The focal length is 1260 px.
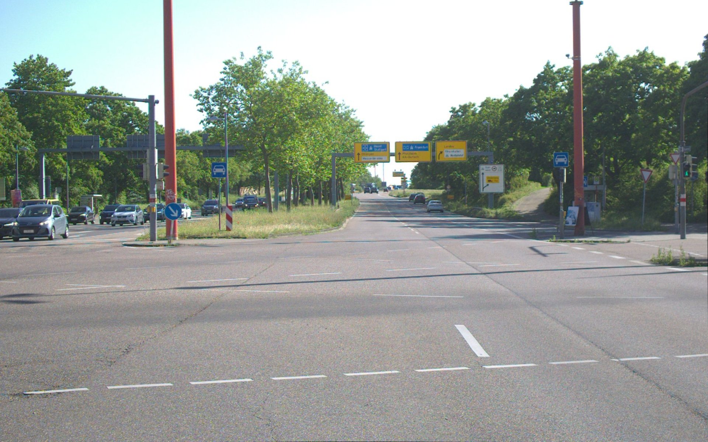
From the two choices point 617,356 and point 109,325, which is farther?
point 109,325

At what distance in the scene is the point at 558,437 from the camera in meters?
8.39

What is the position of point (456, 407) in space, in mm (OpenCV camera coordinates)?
(805, 1453, 9665)

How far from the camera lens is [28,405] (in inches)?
380

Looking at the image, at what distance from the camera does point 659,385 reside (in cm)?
1085

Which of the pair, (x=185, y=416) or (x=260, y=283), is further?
(x=260, y=283)

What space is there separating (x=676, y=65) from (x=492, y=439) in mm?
68291

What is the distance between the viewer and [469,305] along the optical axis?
18.6 metres

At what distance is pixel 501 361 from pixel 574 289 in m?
9.34

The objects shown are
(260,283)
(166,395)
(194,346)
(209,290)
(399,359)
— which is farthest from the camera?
(260,283)

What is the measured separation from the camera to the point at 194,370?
38.2 feet

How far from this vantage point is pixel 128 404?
382 inches

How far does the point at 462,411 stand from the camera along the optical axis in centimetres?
940

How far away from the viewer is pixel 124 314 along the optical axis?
16915mm

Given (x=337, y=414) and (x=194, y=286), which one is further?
(x=194, y=286)

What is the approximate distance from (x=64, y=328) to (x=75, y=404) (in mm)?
5773

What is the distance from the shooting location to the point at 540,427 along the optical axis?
872cm

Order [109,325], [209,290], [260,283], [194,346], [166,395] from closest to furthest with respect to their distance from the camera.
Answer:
[166,395] → [194,346] → [109,325] → [209,290] → [260,283]

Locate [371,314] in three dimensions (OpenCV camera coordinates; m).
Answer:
(0.27, 1.32, 17.10)

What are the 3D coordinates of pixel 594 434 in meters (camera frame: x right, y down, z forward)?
(1.63, 1.46, 8.49)

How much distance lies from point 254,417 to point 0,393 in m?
2.45

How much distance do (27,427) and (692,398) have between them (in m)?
5.12

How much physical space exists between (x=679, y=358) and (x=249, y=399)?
479cm
